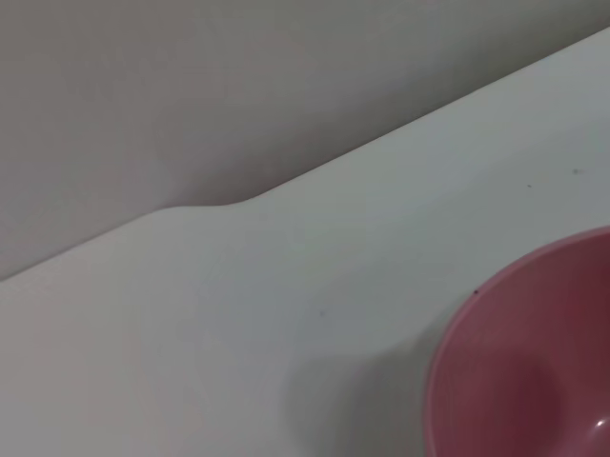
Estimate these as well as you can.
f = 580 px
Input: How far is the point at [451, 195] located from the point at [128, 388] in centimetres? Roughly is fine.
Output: Approx. 19cm
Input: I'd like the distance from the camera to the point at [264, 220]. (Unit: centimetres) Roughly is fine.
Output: Approx. 32cm
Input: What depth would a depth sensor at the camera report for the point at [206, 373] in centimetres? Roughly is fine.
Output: Approx. 27cm
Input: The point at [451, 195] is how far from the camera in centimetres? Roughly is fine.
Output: Approx. 31cm
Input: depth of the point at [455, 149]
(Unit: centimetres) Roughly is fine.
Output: Approx. 33cm
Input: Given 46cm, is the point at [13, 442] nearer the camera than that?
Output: Yes
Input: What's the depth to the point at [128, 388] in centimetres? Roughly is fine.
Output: Approx. 28cm
